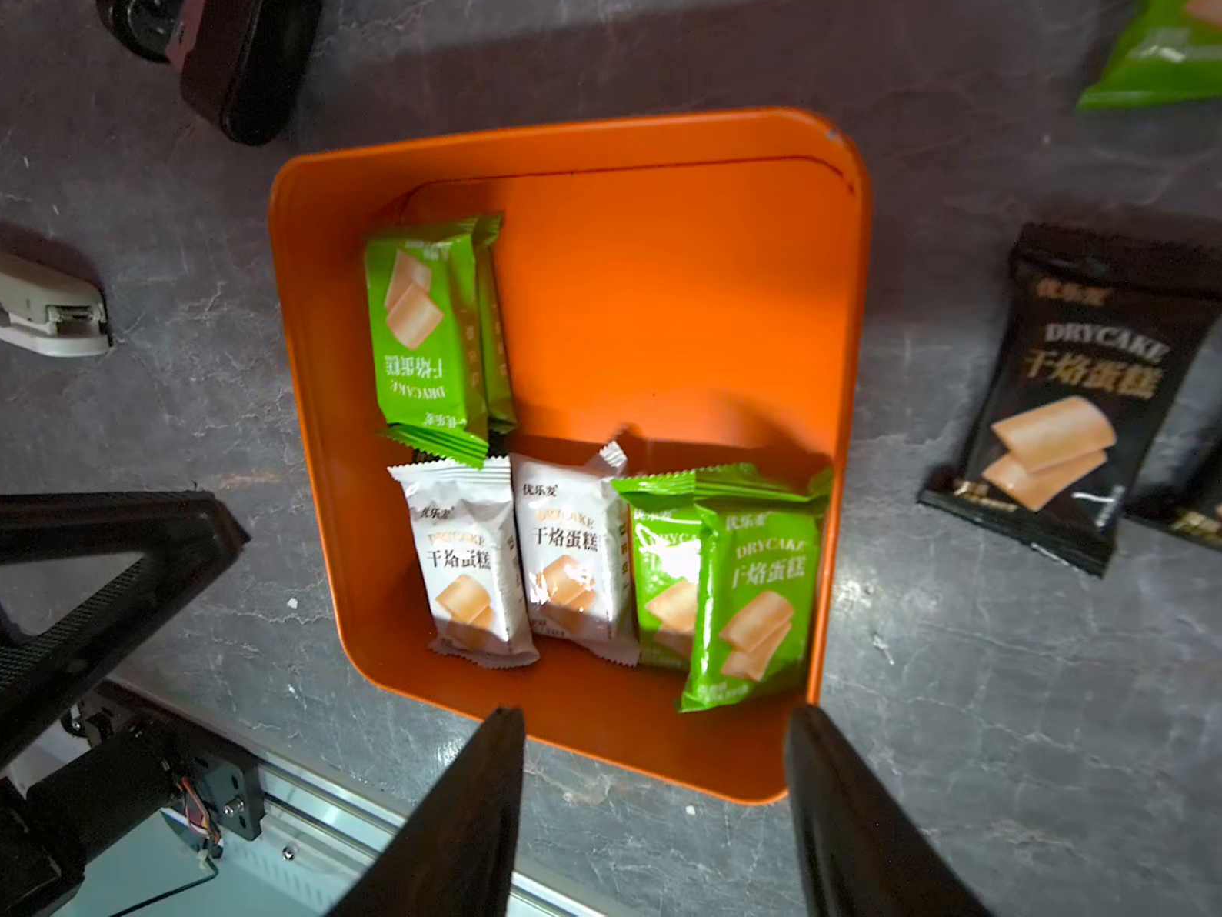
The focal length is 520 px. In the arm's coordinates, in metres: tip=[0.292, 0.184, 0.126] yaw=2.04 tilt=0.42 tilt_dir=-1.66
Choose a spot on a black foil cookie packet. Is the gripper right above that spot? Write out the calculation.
Black foil cookie packet: at (1116, 303)
Going straight down, the gripper lands at: (739, 555)
Gap right in the image ≈ 0.093 m
Gap up in the image ≈ 0.074 m
Image right, in the arm's axes = (cos(yaw), sin(yaw)) = (cos(2.04), sin(2.04)) = (-0.452, 0.892)
Image up, in the arm's axes = (-sin(yaw), cos(yaw)) = (-0.892, -0.452)
Move = gap right × image right + gap up × image up = 0.093 × (-0.452, 0.892) + 0.074 × (-0.892, -0.452) = (-0.108, 0.050) m
New position = tip + move = (0.292, 0.184) + (-0.108, 0.050) = (0.184, 0.234) m
Distance to move = √((-0.108)² + 0.050²) = 0.119 m
Lined up (within 0.02 m)? 0.119 ≥ 0.02, so no
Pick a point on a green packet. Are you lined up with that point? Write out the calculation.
Green packet: at (757, 521)
Going straight down, the gripper lands at: (739, 555)
Gap right in the image ≈ 0.005 m
Gap up in the image ≈ 0.010 m
Image right, in the arm's axes = (cos(yaw), sin(yaw)) = (cos(2.04), sin(2.04)) = (-0.452, 0.892)
Image up, in the arm's axes = (-sin(yaw), cos(yaw)) = (-0.892, -0.452)
Move = gap right × image right + gap up × image up = 0.005 × (-0.452, 0.892) + 0.010 × (-0.892, -0.452) = (-0.011, 0.000) m
New position = tip + move = (0.292, 0.184) + (-0.011, 0.000) = (0.281, 0.184) m
Distance to move = √((-0.011)² + 0.000²) = 0.011 m
Lined up (within 0.02 m)? 0.011 < 0.02, so yes
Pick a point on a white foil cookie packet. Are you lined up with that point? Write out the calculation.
White foil cookie packet: at (460, 498)
Going straight down, the gripper lands at: (739, 555)
Gap right in the image ≈ -0.116 m
Gap up in the image ≈ 0.002 m
Image right, in the arm's axes = (cos(yaw), sin(yaw)) = (cos(2.04), sin(2.04)) = (-0.452, 0.892)
Image up, in the arm's axes = (-sin(yaw), cos(yaw)) = (-0.892, -0.452)
Move = gap right × image right + gap up × image up = -0.116 × (-0.452, 0.892) + 0.002 × (-0.892, -0.452) = (0.051, -0.104) m
New position = tip + move = (0.292, 0.184) + (0.051, -0.104) = (0.343, 0.080) m
Distance to move = √(0.051² + (-0.104)²) = 0.116 m
Lined up (within 0.02 m)? 0.116 ≥ 0.02, so no
